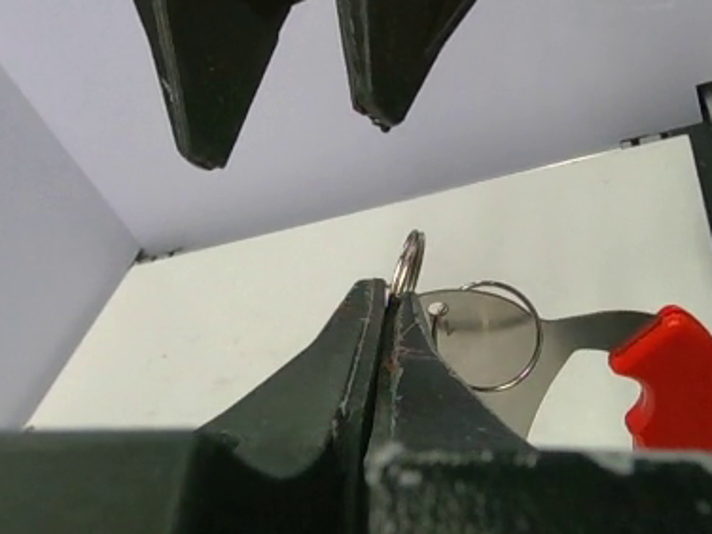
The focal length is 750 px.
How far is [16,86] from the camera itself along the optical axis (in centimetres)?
90.6

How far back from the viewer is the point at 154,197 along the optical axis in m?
0.989

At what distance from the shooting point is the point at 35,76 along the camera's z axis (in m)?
0.900

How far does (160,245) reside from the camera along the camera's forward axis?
1.046 meters

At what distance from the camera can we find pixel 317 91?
2.721ft

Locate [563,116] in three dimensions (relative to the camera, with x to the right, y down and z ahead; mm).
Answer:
(224, -162, 782)

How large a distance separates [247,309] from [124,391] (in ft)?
0.485

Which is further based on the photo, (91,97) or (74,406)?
(91,97)

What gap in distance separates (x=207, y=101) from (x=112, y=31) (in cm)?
68.7

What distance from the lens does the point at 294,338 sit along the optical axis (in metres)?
0.728

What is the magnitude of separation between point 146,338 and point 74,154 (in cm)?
28.2

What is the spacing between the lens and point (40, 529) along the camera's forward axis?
0.033 metres

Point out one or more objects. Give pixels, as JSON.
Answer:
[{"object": "red grip", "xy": [680, 373]}, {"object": "ring", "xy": [411, 264]}]

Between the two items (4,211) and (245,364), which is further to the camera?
(4,211)

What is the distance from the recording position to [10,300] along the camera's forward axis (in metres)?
0.843

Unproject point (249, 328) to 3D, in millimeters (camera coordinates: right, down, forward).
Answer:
(-108, 62, 777)

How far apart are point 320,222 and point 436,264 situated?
0.661ft

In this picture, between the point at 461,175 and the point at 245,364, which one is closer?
the point at 245,364
